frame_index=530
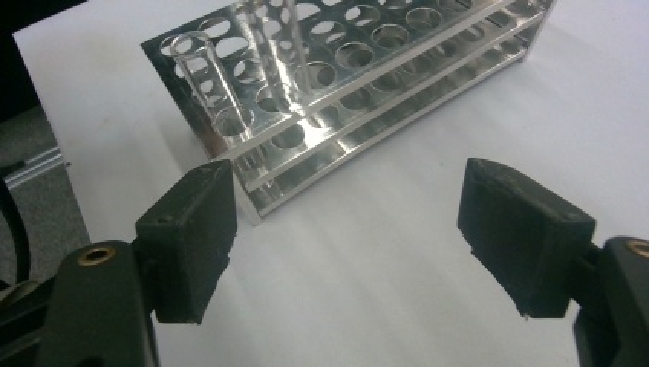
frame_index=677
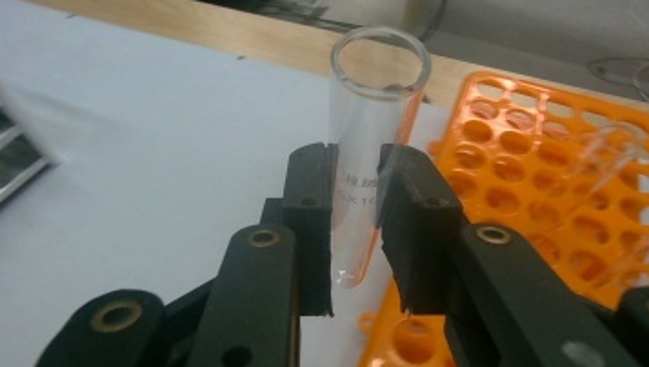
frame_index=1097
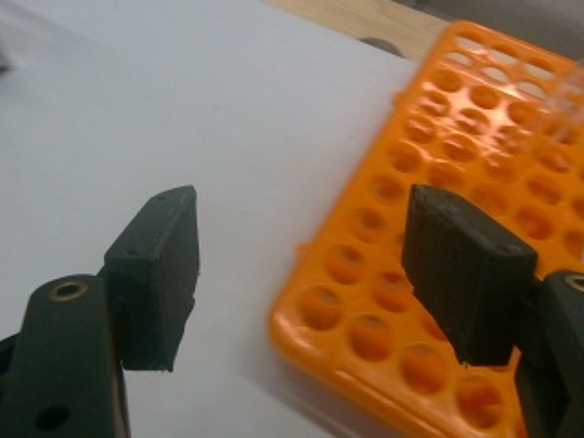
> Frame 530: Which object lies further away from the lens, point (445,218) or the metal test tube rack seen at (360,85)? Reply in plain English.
point (445,218)
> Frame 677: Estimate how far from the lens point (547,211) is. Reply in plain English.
Roughly 20.4 cm.
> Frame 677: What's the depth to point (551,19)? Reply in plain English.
About 169.9 cm.
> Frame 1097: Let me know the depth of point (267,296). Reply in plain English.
The depth is 20.9 cm.
